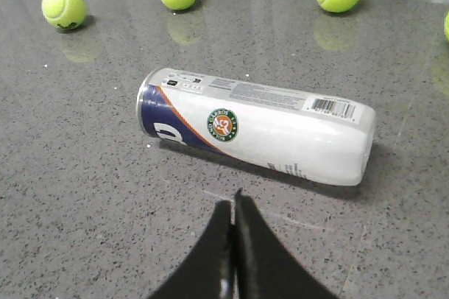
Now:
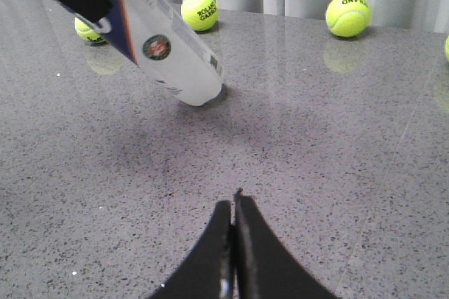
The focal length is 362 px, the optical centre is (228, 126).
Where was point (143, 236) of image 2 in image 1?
[124, 264]
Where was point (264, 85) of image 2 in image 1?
[250, 76]
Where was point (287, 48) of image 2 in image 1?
[274, 28]
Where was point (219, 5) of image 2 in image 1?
out of view
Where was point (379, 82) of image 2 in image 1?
[373, 67]
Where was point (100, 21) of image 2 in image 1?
moved
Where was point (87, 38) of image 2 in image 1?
[58, 25]
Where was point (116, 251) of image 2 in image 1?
[96, 285]
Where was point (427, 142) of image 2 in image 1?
[425, 139]
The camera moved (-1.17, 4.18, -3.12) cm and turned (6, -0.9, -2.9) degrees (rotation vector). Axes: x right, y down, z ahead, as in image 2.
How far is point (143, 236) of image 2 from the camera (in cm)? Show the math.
In image 1: (124, 264)
Lens distortion: small
With the camera's turn undone = (124, 264) rotated by (-6, 0.9, 2.9) degrees = (117, 303)
Parallax in y = 303 - 236 = 67 px
Pixels from centre = 303 - 126 = 177 px
Depth = (focal length * move down - pixels from centre * move ahead) / parallax = (362 * 4.18 - 177 * (-3.12)) / 67 = (1513.16 - (-552.24)) / 67 = 2065.4 / 67 = 30.8 cm
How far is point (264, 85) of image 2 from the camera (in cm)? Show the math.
In image 1: (250, 76)
Lens distortion: small
With the camera's turn undone = (250, 76) rotated by (-6, 0.9, 2.9) degrees = (257, 115)
Parallax in y = 115 - 85 = 30 px
Pixels from centre = 115 - 126 = -11 px
Depth = (focal length * move down - pixels from centre * move ahead) / parallax = (362 * 4.18 - (-11) * (-3.12)) / 30 = (1513.16 - 34.32) / 30 = 1478.84 / 30 = 49.3 cm
